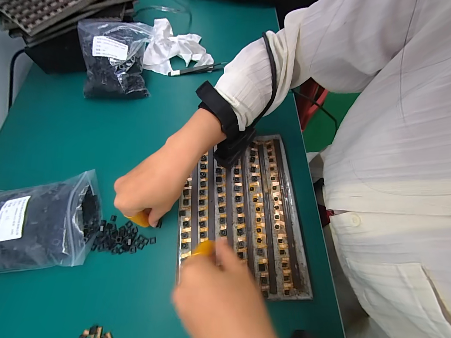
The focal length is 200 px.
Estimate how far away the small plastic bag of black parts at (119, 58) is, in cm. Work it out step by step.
Edge pixels: (106, 19), (106, 98)
True span ≈ 16.2 cm
Span in pixels = 98 - 19 = 79 px
Distance from the camera = focal length · true span / span in pixels = 200 · 16.2 / 79 = 41.0 cm
